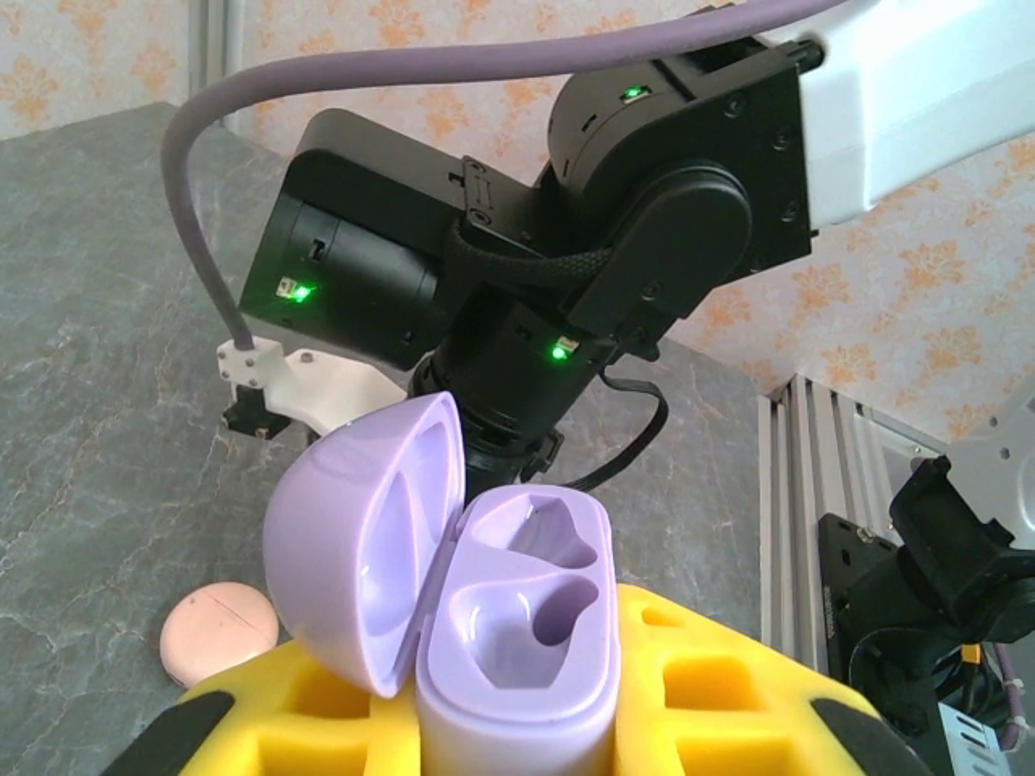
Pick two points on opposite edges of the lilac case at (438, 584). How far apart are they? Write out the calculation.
True size ≈ 3.8 cm
Endpoints: (269, 587), (614, 581)
Size in the image = √((614 − 269)² + (587 − 581)²) = 345 px
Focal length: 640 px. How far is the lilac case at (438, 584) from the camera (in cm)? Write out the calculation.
Distance from the camera = focal length × true size ÷ size in the image = 640 × 3.8 ÷ 345 = 7.0 cm
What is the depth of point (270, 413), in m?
0.271
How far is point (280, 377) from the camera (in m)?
0.268
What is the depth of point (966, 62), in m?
0.162
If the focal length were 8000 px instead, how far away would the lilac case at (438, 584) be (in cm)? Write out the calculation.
Distance from the camera = focal length × true size ÷ size in the image = 8000 × 3.8 ÷ 345 = 88.1 cm
